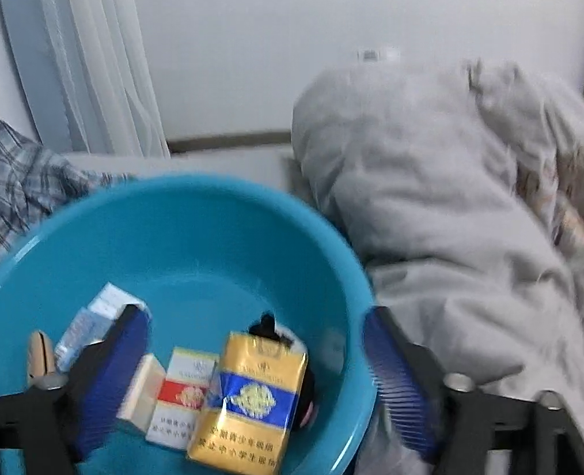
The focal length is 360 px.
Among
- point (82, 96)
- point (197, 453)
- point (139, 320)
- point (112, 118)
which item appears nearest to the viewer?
point (139, 320)

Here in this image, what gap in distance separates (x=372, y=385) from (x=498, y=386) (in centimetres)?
7.5

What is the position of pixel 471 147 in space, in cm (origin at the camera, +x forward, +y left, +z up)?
(30.5, -17.7, 8.3)

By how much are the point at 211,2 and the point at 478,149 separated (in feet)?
3.69

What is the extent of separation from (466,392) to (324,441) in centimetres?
12.5

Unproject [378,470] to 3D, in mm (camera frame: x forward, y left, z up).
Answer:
(186, -59, -149)

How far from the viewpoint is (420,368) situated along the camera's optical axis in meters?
0.08

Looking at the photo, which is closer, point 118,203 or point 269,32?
point 118,203

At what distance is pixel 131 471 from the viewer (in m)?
0.22

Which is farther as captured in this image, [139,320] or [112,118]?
[112,118]

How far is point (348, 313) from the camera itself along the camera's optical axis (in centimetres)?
23.2

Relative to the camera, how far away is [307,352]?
11.16 inches

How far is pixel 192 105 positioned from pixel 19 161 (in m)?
0.96

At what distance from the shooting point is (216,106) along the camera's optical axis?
1.32 meters

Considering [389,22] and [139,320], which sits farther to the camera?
[389,22]

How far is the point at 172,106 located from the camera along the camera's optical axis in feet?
4.28

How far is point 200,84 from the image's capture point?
1248 mm

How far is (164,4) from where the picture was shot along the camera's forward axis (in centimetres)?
100.7

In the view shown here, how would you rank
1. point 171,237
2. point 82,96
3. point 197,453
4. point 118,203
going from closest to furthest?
point 197,453 < point 118,203 < point 171,237 < point 82,96

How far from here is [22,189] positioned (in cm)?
40.1

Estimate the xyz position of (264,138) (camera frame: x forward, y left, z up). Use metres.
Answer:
(1.431, 0.110, 0.410)

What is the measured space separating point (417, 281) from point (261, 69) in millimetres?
1196

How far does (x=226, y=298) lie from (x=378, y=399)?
0.19m
